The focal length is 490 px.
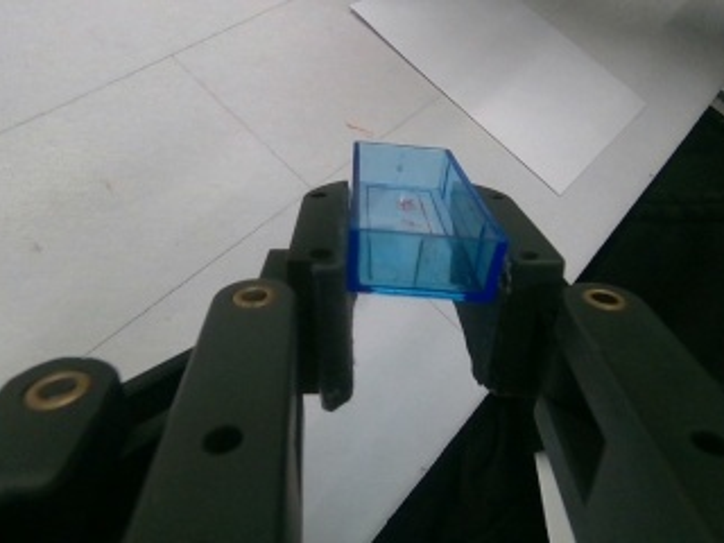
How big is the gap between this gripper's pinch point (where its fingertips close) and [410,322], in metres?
0.090

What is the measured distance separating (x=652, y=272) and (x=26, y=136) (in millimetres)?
287

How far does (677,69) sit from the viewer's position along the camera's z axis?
0.309 meters

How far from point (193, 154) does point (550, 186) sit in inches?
6.59

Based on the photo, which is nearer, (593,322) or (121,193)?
(593,322)

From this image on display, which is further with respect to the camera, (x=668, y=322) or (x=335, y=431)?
(x=668, y=322)

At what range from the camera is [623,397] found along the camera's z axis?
2.35 inches

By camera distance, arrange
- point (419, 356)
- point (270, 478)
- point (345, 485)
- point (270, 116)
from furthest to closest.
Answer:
point (270, 116), point (419, 356), point (345, 485), point (270, 478)

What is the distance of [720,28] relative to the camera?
343mm

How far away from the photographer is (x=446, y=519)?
0.168 meters

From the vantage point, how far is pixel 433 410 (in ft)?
0.591

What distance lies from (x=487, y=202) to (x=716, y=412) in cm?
6.7

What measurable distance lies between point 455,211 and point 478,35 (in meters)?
0.208

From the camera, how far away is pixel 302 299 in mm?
88

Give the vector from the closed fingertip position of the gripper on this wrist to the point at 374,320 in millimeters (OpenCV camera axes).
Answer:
(-1, 23, 82)

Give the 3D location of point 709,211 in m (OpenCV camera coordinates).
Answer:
(0.191, -0.033, 0.265)

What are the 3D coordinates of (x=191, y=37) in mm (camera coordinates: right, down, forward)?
(-80, -109, 229)

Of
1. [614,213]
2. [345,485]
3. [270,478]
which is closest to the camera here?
[270,478]

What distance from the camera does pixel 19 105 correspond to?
194 mm

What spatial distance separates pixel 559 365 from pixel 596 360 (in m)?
0.015

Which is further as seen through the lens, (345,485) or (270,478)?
(345,485)

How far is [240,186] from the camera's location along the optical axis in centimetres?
20.2

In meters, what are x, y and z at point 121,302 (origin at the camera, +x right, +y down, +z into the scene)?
(-0.084, 0.011, 0.171)

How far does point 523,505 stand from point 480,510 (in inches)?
0.72

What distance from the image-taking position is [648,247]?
25.4cm

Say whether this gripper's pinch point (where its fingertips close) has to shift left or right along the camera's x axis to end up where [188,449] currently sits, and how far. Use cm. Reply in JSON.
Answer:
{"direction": "left", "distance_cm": 2.5}

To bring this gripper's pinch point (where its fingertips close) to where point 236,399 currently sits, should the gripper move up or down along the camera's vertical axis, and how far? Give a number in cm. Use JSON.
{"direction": "down", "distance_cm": 2.0}
